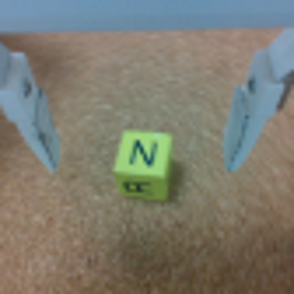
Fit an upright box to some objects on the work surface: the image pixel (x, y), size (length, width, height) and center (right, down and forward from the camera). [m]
yellow-green letter cube: [141, 159]; [0.062, 0.036, 0.035]; [0.001, 0.004, 0.267] m

